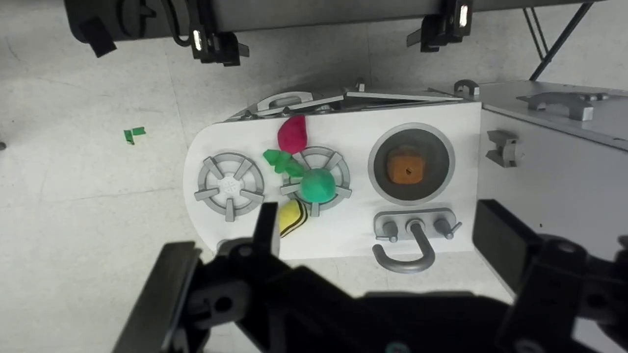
**Question:** Check whether the width of the green ball seen at x=317, y=182 is under 5 centimeters.
**Answer:** no

**Question:** i need the depth for the grey burner grate seen at x=229, y=168
**Answer:** about 72.8 centimeters

**Question:** distance camera the green ball seen at x=317, y=182
**Answer:** about 67.0 centimeters

